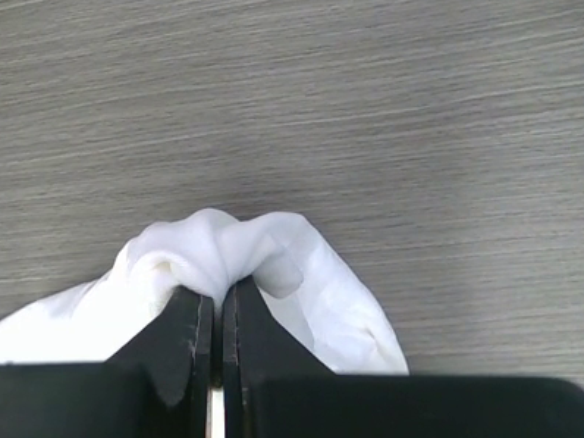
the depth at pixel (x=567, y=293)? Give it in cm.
27.7 cm
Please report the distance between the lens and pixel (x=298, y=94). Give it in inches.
11.6 in
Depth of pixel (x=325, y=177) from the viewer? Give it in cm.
29.1 cm
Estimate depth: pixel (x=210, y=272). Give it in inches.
5.2 in
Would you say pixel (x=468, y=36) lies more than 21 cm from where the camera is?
Yes
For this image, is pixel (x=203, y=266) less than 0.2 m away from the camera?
Yes
